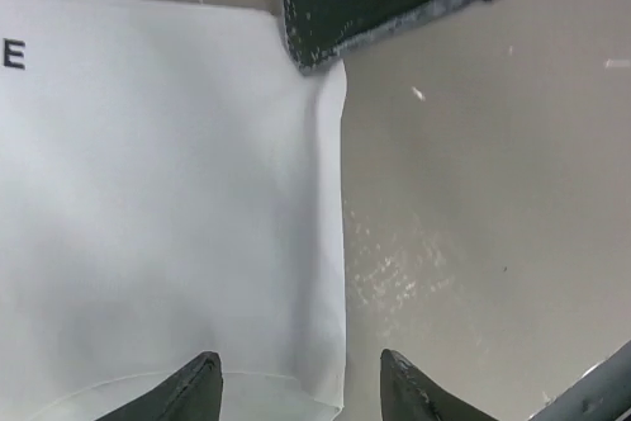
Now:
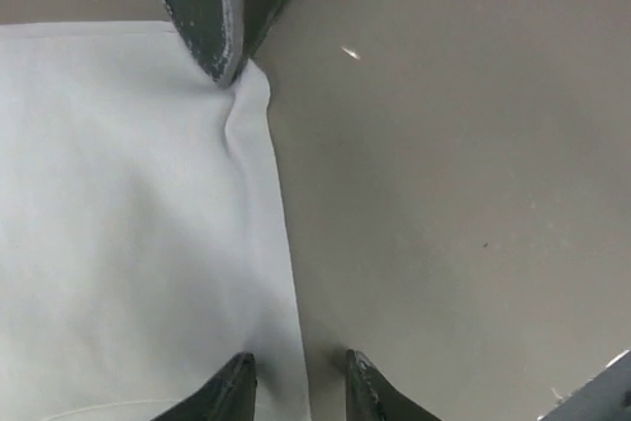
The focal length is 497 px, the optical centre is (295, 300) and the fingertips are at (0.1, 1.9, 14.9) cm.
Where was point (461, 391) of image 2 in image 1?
[473, 389]
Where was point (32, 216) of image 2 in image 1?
[98, 180]
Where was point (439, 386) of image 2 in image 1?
[454, 384]
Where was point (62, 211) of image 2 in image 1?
[131, 179]
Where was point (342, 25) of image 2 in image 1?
[416, 70]
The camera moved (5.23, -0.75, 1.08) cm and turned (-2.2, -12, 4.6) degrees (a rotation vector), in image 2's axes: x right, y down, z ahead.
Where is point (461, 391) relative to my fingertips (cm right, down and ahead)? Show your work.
In image 1: (473, 389)
Lens distortion: small
Corrected for the turn = (473, 389) rotated by (2.2, 12, -4.6) degrees = (607, 357)
Disparity in x = 607 - 461 = 146 px
Pixels from centre = 607 - 295 = 312 px
Depth = (focal length × move right - pixels from centre × move ahead) / disparity = (497 × 5.23 - 312 × 1.08) / 146 = (2599.31 - 336.96) / 146 = 2262.35 / 146 = 15.5 cm
Right of the camera = (x - centre x) × depth / focal length = (461 - 295) × 15.5 / 497 = 5.2 cm
Down from the camera = (y - centre y) × depth / focal length = (391 - 300) × 15.5 / 497 = 2.8 cm
Offset = (right, down, depth) - fingertips = (5.2, 2.8, 15.5) - (0.1, 1.9, 14.9) = (5.1, 0.9, 0.6) cm
Between the fingers? no
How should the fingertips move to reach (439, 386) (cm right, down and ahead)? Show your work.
In image 1: (454, 384)
Lens distortion: small
Corrected for the turn = (454, 384) rotated by (2.2, 12, -4.6) degrees = (584, 353)
Disparity in x = 584 - 439 = 145 px
Pixels from centre = 584 - 295 = 289 px
Depth = (focal length × move right - pixels from centre × move ahead) / disparity = (497 × 5.23 - 289 × 1.08) / 145 = (2599.31 - 312.12) / 145 = 2287.19 / 145 = 15.8 cm
Right of the camera = (x - centre x) × depth / focal length = (439 - 295) × 15.8 / 497 = 4.6 cm
Down from the camera = (y - centre y) × depth / focal length = (386 - 300) × 15.8 / 497 = 2.7 cm
Offset = (right, down, depth) - fingertips = (4.6, 2.7, 15.8) - (0.1, 1.9, 14.9) = (4.5, 0.8, 0.9) cm
Between the fingers? maybe
